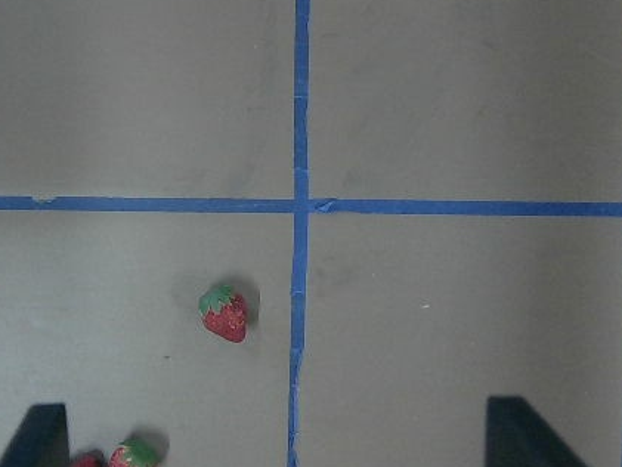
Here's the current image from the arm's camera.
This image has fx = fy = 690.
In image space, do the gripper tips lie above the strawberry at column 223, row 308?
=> no
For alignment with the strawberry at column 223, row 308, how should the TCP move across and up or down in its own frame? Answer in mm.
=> left: 13, then down: 64
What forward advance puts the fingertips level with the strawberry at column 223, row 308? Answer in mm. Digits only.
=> 288
